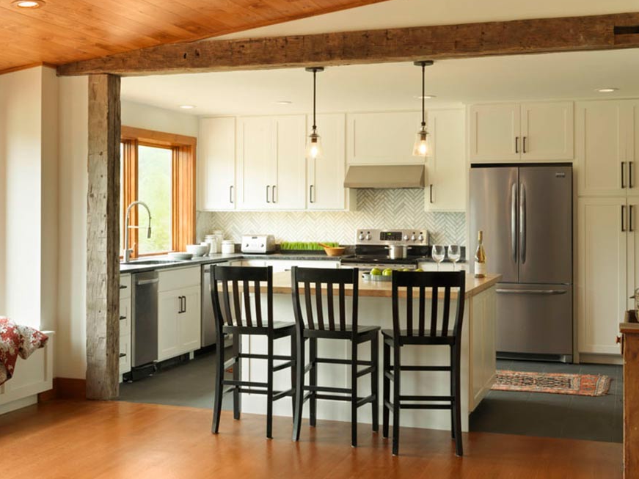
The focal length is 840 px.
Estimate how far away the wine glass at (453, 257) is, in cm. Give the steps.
Edge pixels: (454, 244), (454, 270)
Physical size ≈ 17.7 cm
Size in pixels = 270 - 244 = 26 px
Depth = focal length * physical size / size in pixels = 840 * 17.7 / 26 = 571.8 cm
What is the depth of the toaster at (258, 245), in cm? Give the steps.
Edge pixels: (240, 243), (275, 243)
Physical size ≈ 36.4 cm
Size in pixels = 275 - 240 = 35 px
Depth = focal length * physical size / size in pixels = 840 * 36.4 / 35 = 873.6 cm
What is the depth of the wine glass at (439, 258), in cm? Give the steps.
Edge pixels: (438, 244), (438, 269)
Physical size ≈ 17.8 cm
Size in pixels = 269 - 244 = 25 px
Depth = focal length * physical size / size in pixels = 840 * 17.8 / 25 = 598.1 cm
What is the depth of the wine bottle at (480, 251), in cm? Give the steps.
Edge pixels: (480, 230), (480, 277)
Physical size ≈ 32.8 cm
Size in pixels = 277 - 230 = 47 px
Depth = focal length * physical size / size in pixels = 840 * 32.8 / 47 = 586.2 cm
